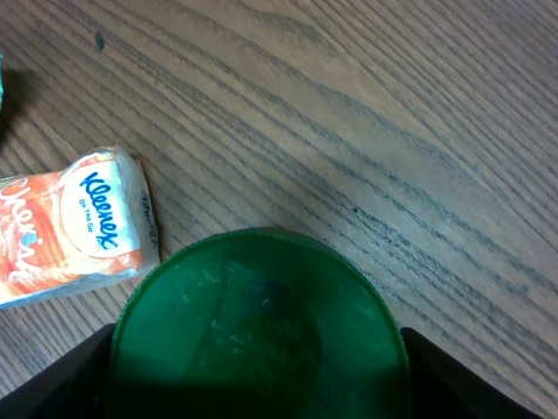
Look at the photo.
As for pixel (x=499, y=399) and pixel (x=555, y=55), the farther away is pixel (x=555, y=55).
Going straight from pixel (x=528, y=201) to pixel (x=419, y=37) covers 8.5 cm.
Measured from the camera, pixel (x=528, y=201) is 16.0 cm away.
Pixel (x=205, y=122) sits 17.0 cm from the camera.
Seen from the camera, pixel (x=35, y=345) lies at a depth of 16.7 cm.
